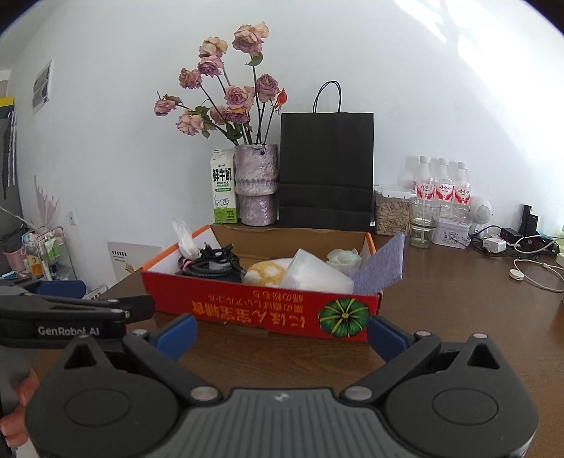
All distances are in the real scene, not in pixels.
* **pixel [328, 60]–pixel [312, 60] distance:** 4.9 centimeters
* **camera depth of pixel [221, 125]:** 71.2 centimeters
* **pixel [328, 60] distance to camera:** 62.1 centimeters
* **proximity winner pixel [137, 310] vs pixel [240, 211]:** pixel [137, 310]
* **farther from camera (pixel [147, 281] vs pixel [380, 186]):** pixel [380, 186]
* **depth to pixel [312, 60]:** 63.3 centimeters
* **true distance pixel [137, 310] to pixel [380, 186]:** 69.3 centimeters
